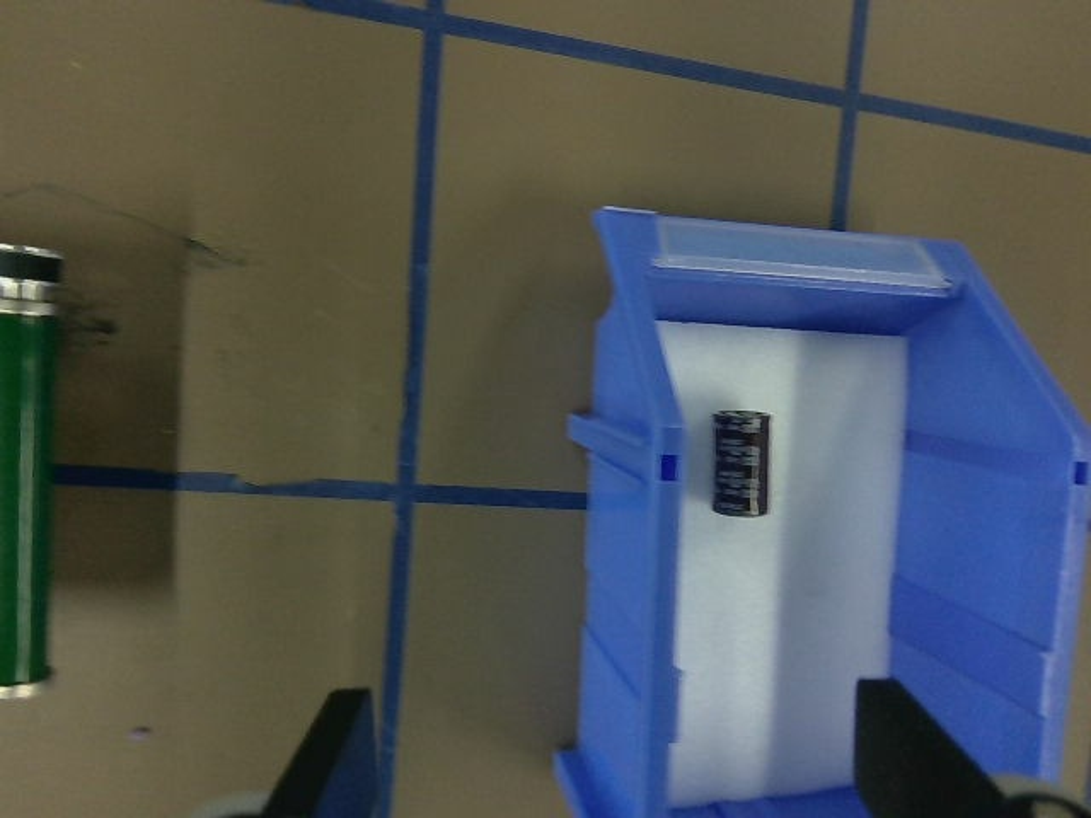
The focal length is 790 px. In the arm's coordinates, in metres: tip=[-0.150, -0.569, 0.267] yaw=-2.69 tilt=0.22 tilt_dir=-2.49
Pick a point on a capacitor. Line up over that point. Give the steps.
Capacitor: pixel (740, 464)
Spot straight below the gripper: (466, 497)
Error right in the picture ≈ 0.145 m
Error up in the picture ≈ 0.014 m
Picture right, in the arm's axes = (cos(yaw), sin(yaw)) = (cos(-2.69), sin(-2.69)) = (-0.900, -0.436)
Picture up, in the arm's axes = (-sin(yaw), cos(yaw)) = (0.436, -0.900)
Move = error right × picture right + error up × picture up = 0.145 × (-0.900, -0.436) + 0.014 × (0.436, -0.900) = (-0.124, -0.076) m
Target = tip + move = (-0.150, -0.569) + (-0.124, -0.076) = (-0.274, -0.645) m
Length of the move = √((-0.124)² + (-0.076)²) = 0.145 m
Lined up already (within 0.02 m)? 0.145 ≥ 0.02, so no
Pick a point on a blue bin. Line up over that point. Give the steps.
Blue bin: pixel (629, 564)
Spot straight below the gripper: (466, 497)
Error right in the picture ≈ 0.063 m
Error up in the picture ≈ -0.019 m
Picture right, in the arm's axes = (cos(yaw), sin(yaw)) = (cos(-2.69), sin(-2.69)) = (-0.900, -0.436)
Picture up, in the arm's axes = (-sin(yaw), cos(yaw)) = (0.436, -0.900)
Move = error right × picture right + error up × picture up = 0.063 × (-0.900, -0.436) + (-0.019) × (0.436, -0.900) = (-0.065, -0.010) m
Target = tip + move = (-0.150, -0.569) + (-0.065, -0.010) = (-0.215, -0.579) m
Length of the move = √((-0.065)² + (-0.010)²) = 0.066 m
Lined up already (within 0.02 m)? 0.066 ≥ 0.02, so no
